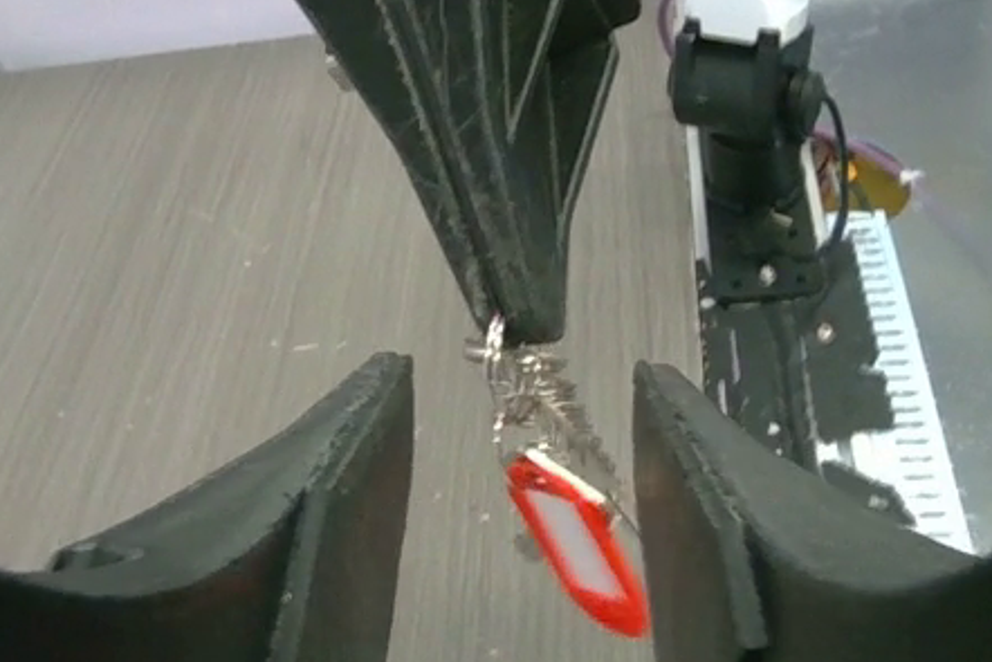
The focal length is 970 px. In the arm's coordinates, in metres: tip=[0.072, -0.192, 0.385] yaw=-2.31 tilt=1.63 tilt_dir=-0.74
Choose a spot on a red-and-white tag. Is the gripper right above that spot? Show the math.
Red-and-white tag: at (564, 508)
Where the gripper would land: (557, 493)
Error right in the picture: about 0.001 m
Error up in the picture: about -0.001 m
Picture right, in the arm's axes = (cos(yaw), sin(yaw)) = (cos(-2.31), sin(-2.31)) = (-0.674, -0.739)
Picture up, in the arm's axes = (-sin(yaw), cos(yaw)) = (0.739, -0.674)
Move = error right * picture right + error up * picture up = 0.001 * (-0.674, -0.739) + (-0.001) * (0.739, -0.674) = (-0.001, 0.000) m
New position = tip + move = (0.072, -0.192) + (-0.001, 0.000) = (0.071, -0.192) m
Distance to move = sqrt((-0.001)^2 + 0.000^2) = 0.001 m
Lined up (within 0.02 m)? 0.001 < 0.02, so yes
